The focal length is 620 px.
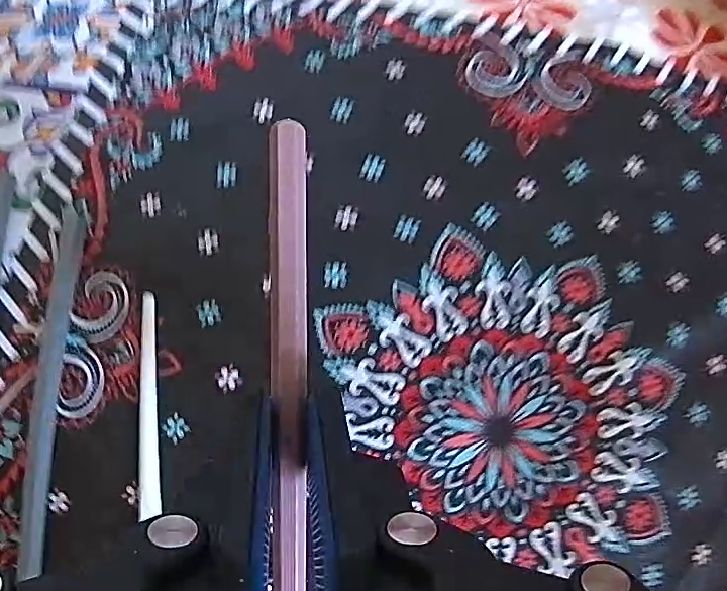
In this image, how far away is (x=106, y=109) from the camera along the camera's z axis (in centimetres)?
18.6

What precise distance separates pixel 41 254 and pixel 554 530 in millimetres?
163

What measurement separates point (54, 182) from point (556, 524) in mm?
177

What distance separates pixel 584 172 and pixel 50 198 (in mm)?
166

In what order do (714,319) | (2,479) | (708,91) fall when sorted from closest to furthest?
1. (2,479)
2. (714,319)
3. (708,91)

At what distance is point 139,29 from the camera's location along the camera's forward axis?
198mm

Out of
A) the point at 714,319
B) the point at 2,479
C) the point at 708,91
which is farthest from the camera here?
the point at 708,91

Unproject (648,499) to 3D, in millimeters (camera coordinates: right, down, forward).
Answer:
(78, 55, 150)

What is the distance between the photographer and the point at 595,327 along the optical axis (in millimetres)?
166

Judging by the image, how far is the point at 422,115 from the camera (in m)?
0.188

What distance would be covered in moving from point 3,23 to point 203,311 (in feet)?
0.501

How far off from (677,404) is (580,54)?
0.397 ft

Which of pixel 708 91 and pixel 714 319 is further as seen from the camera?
pixel 708 91

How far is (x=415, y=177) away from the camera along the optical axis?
0.180 meters

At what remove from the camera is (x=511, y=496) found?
0.495 ft

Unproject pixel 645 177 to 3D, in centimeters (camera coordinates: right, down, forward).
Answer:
(9.1, -3.6, 18.3)

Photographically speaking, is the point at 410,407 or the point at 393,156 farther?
the point at 393,156

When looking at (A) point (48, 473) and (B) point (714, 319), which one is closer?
(A) point (48, 473)

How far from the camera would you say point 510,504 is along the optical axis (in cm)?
15.0

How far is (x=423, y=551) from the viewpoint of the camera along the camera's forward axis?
78 mm

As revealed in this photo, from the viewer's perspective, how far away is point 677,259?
174 millimetres

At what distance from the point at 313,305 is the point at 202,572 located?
9.7 centimetres

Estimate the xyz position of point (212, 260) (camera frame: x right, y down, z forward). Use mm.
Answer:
(-42, -10, 170)
